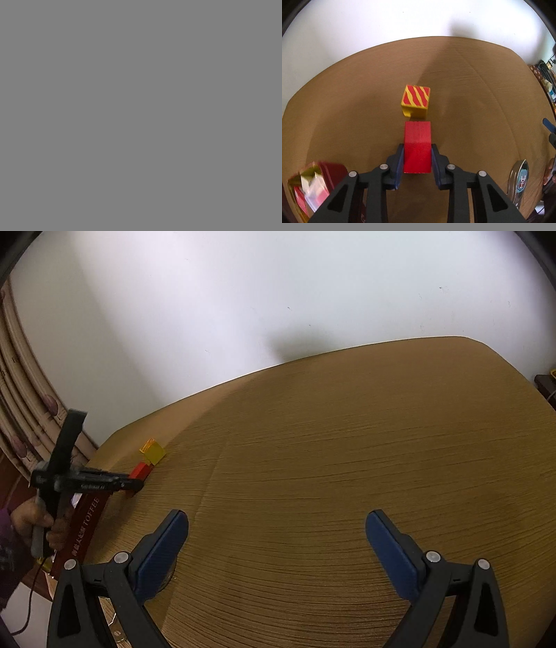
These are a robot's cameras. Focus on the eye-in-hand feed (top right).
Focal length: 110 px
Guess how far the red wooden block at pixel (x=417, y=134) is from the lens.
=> It's about 11.6 cm away.
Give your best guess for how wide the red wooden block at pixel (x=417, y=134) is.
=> roughly 2.9 cm
